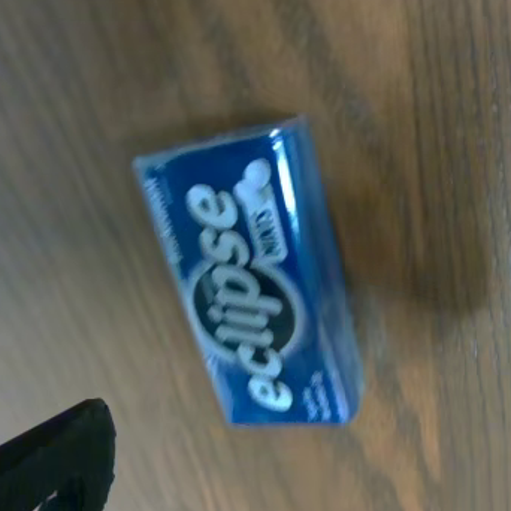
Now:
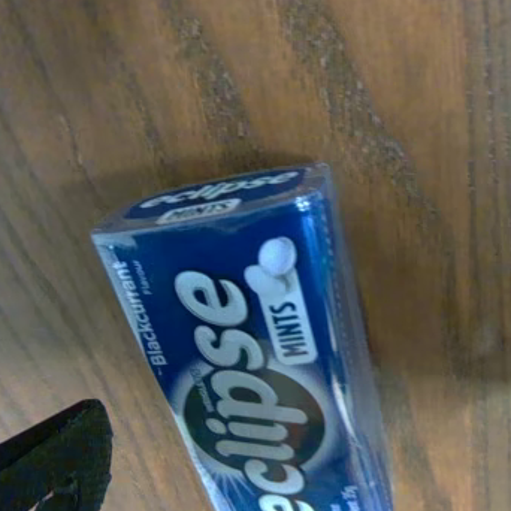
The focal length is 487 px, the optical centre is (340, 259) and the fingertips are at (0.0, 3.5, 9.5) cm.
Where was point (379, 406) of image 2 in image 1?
[351, 326]
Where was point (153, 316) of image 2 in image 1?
[174, 220]
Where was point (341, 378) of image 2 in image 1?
[307, 275]
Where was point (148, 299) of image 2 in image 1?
[171, 207]
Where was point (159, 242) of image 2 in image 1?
[178, 164]
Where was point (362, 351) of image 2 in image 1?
[334, 272]
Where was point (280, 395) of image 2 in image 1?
[261, 287]
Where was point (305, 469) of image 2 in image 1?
[282, 355]
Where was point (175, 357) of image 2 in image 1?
[187, 255]
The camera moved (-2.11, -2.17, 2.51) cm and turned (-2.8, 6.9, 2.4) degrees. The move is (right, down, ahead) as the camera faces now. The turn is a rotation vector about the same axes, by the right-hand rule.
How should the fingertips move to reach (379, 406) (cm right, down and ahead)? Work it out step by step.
Same point in image 1: (351, 326)
Lens distortion: small
With the camera's turn undone = (351, 326) rotated by (2.8, -6.9, -2.4) degrees = (295, 303)
Parallax in y = 303 - 406 = -103 px
Pixels from centre = 303 - 259 = 44 px
Depth = (focal length * move down - pixels from centre * move ahead) / parallax = (487 * (-2.17) - 44 * 2.51) / (-103) = (-1056.79 - 110.44) / (-103) = -1167.23 / (-103) = 11.3 cm
Right of the camera = (x - centre x) * depth / focal length = (379 - 340) * 11.3 / 487 = 0.9 cm
Down from the camera = (y - centre y) * depth / focal length = (406 - 259) * 11.3 / 487 = 3.4 cm
From the fingertips = (right, down, depth) - fingertips = (0.9, 3.4, 11.3) - (0.0, 3.5, 9.5) = (0.9, -0.1, 1.8) cm
If I closed now, would that point be between the fingertips? no
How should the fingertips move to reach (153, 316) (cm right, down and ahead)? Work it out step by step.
Same point in image 1: (174, 220)
Lens distortion: small
With the camera's turn undone = (174, 220) rotated by (2.8, -6.9, -2.4) degrees = (102, 202)
Parallax in y = 202 - 316 = -114 px
Pixels from centre = 202 - 259 = -57 px
Depth = (focal length * move down - pixels from centre * move ahead) / parallax = (487 * (-2.17) - (-57) * 2.51) / (-114) = (-1056.79 - (-143.07)) / (-114) = -913.72 / (-114) = 8.0 cm
Right of the camera = (x - centre x) * depth / focal length = (153 - 340) * 8.0 / 487 = -3.1 cm
Down from the camera = (y - centre y) * depth / focal length = (316 - 259) * 8.0 / 487 = 0.9 cm
From the fingertips = (right, down, depth) - fingertips = (-3.1, 0.9, 8.0) - (0.0, 3.5, 9.5) = (-3.1, -2.6, -1.5) cm
If I closed now, would that point be between the fingertips? no
